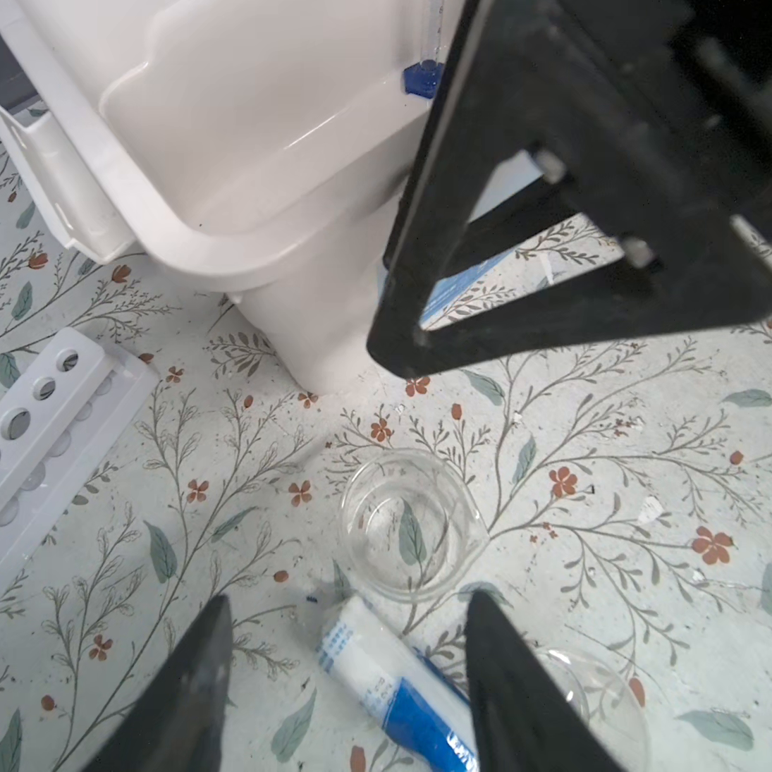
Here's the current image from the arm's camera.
fingers to the white rack at (37, 460) how far
Report lengths in metres.

0.24 metres

